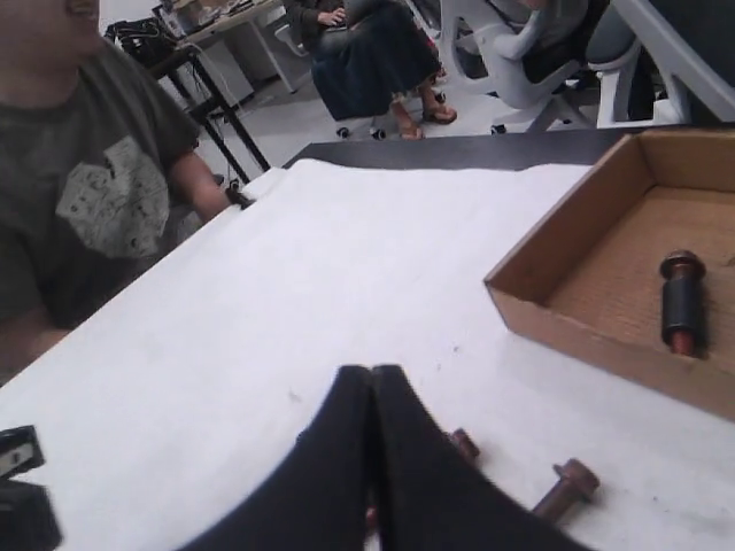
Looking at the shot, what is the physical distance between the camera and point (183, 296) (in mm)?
594

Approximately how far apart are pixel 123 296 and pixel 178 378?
249 mm

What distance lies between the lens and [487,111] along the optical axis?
2705 millimetres

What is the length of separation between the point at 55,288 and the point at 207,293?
257 millimetres

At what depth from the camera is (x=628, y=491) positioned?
233 mm

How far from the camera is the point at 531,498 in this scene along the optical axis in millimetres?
250

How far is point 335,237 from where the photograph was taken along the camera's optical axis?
54.1 cm

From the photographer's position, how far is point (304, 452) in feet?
0.268

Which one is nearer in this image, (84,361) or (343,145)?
(84,361)

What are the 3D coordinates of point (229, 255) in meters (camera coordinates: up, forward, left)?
(-0.006, 0.627, 0.155)

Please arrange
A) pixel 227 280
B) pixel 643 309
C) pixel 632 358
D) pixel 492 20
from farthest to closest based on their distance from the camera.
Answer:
pixel 492 20, pixel 227 280, pixel 643 309, pixel 632 358

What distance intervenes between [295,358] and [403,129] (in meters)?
2.593

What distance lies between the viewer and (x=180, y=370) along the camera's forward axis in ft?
1.559

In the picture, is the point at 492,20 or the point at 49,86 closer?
the point at 49,86

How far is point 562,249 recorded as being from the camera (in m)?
0.344

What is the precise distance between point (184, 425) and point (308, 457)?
0.366 meters

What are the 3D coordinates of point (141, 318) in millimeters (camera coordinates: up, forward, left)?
(-72, 598, 240)

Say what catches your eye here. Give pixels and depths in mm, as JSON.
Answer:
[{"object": "sleeved bolt", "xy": [680, 300], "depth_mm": 276}]
